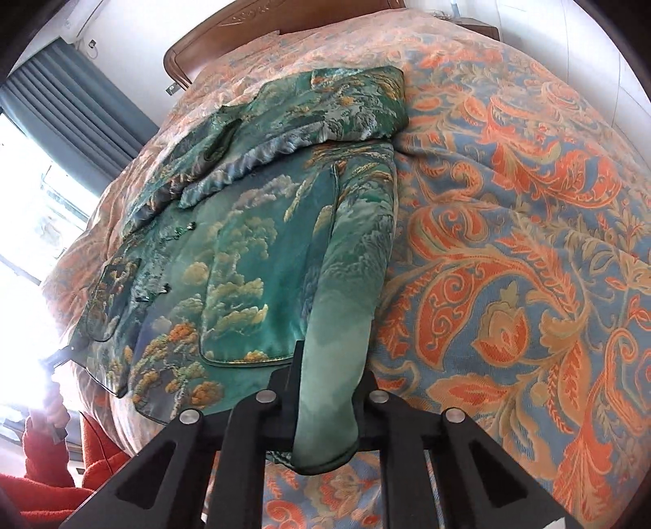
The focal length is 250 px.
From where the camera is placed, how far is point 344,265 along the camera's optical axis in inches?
4.75

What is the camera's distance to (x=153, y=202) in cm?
34.1

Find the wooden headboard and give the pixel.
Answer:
(228, 36)

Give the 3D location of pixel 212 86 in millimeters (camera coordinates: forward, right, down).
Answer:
(946, -578, -1030)

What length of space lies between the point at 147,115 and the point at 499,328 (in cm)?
290.6

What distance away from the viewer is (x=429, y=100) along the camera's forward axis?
23.6 cm

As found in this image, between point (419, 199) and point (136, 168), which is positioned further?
point (136, 168)

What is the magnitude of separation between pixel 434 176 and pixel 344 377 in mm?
195

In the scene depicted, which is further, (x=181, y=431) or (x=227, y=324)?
(x=227, y=324)

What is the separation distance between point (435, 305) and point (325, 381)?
98 millimetres

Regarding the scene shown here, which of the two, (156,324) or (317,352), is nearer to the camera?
(317,352)

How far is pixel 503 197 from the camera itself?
0.164 metres

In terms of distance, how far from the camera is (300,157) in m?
0.238

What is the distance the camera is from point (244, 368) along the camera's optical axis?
0.500 ft

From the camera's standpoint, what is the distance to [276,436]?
6.7cm

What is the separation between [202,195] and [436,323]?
30.5 cm

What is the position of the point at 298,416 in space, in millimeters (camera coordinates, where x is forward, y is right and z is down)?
(74, -8, 45)

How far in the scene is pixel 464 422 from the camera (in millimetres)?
61
